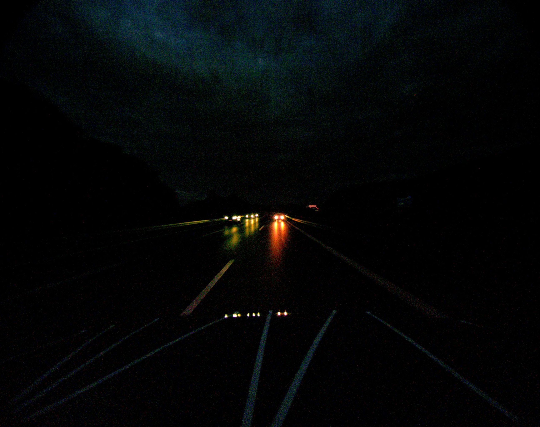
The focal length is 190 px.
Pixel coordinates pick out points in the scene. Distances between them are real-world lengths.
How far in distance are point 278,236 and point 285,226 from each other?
9500mm

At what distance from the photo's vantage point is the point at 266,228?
20.5 meters

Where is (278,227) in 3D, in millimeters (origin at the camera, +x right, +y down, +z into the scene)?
(799, 1359, 20890)

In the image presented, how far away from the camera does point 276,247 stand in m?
9.32

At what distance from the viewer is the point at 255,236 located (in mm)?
13448

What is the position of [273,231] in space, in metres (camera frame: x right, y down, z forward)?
(0.18, 1.43, 16.66)

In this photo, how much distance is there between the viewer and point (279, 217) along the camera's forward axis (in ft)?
139

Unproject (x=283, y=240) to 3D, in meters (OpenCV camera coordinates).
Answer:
(0.74, 1.50, 11.34)

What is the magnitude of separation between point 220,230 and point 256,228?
376 cm

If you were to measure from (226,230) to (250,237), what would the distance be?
21.3 ft

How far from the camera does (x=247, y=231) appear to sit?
1757 cm

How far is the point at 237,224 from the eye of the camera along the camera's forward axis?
28.1 metres

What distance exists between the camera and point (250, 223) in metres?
28.5

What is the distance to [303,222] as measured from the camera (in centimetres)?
2140

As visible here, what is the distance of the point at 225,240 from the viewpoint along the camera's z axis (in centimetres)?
1225
